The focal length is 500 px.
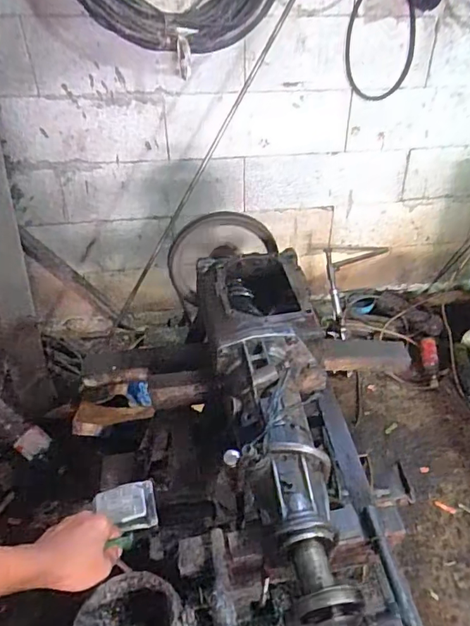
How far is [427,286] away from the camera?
2.07 m

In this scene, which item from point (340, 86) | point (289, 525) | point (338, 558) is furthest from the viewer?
point (340, 86)

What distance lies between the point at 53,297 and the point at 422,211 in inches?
56.36

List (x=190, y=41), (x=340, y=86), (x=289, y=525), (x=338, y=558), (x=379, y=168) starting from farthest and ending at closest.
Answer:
(x=379, y=168) → (x=340, y=86) → (x=190, y=41) → (x=338, y=558) → (x=289, y=525)

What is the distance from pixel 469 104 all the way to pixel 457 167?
21.3cm

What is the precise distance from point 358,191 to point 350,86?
0.35 metres

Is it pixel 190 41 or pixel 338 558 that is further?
pixel 190 41

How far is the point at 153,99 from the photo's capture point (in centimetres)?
152.9

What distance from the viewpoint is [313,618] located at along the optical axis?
479 millimetres

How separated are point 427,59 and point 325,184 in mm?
478

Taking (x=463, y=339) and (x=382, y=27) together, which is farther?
(x=463, y=339)

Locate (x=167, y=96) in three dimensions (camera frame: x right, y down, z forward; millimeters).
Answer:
(-200, -650, 1535)

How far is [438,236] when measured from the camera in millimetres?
1947

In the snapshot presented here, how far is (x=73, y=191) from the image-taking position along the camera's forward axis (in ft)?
5.57

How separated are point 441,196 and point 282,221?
602 mm

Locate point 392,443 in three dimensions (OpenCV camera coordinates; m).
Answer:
(0.502, 0.416, 1.534)

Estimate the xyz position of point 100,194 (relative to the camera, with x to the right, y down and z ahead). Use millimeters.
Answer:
(-446, -394, 1705)

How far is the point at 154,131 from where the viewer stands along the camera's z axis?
158.1cm

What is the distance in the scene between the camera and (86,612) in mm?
600

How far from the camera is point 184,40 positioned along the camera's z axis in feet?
4.42

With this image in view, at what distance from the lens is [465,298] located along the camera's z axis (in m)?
2.01

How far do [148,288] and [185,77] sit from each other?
2.451 ft
